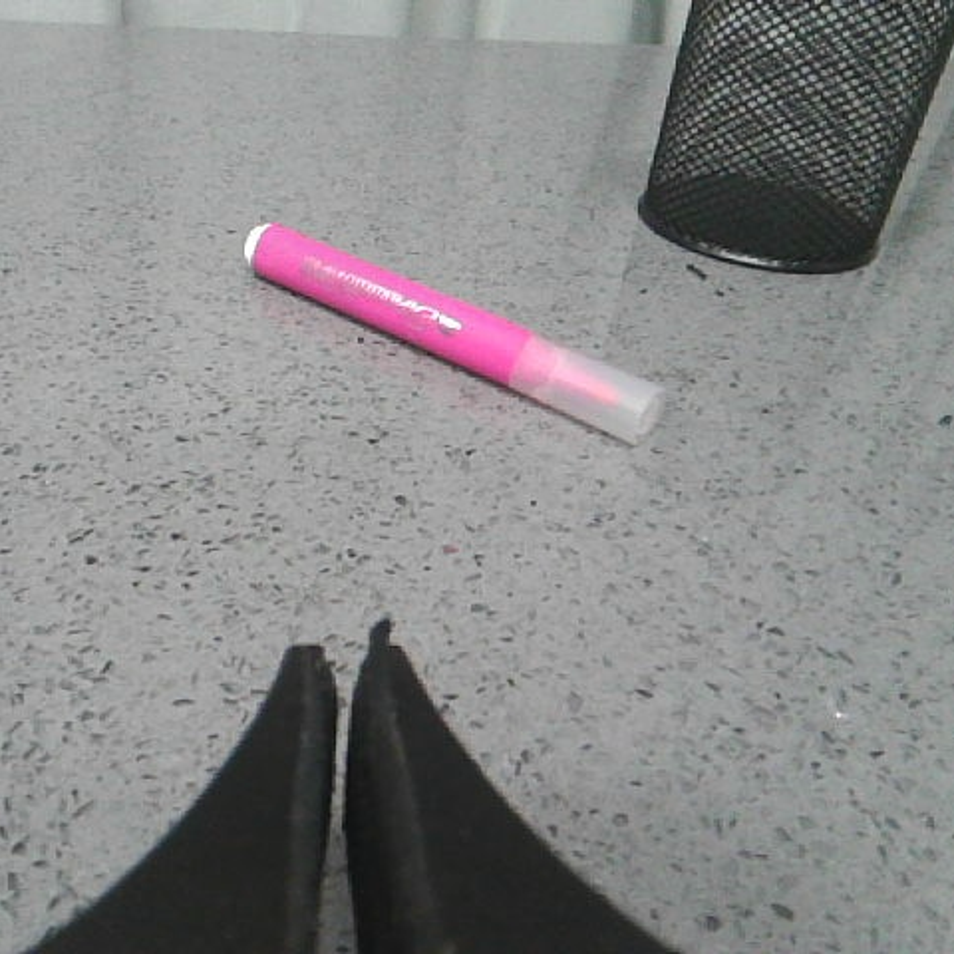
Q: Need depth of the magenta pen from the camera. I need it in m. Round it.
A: Approximately 0.26 m
